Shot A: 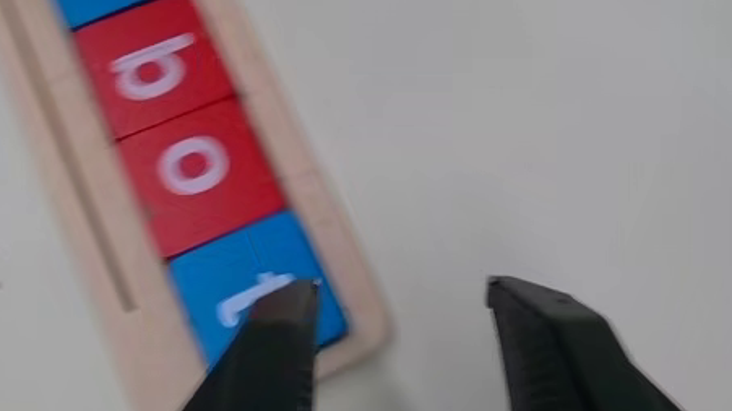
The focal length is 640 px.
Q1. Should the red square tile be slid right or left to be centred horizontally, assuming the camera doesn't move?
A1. Right

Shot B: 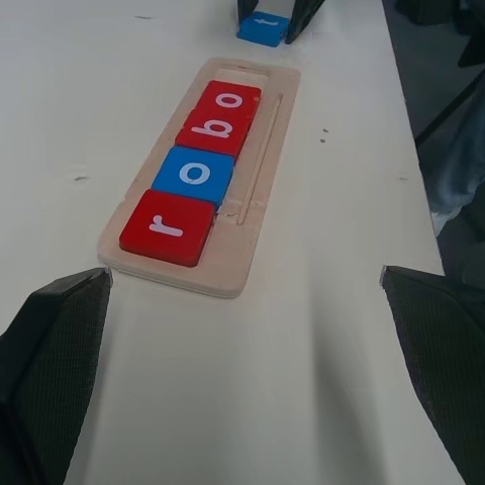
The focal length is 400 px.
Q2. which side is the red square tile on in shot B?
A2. Left

